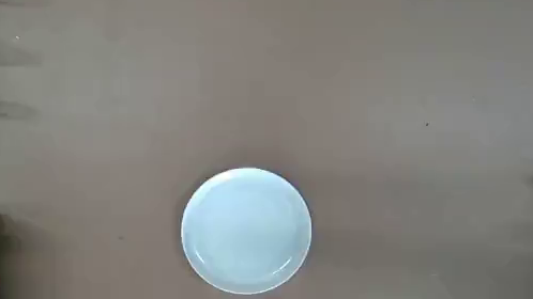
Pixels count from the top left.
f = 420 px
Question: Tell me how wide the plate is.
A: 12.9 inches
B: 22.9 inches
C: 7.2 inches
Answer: C

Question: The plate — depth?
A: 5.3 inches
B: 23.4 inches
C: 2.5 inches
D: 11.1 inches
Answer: B

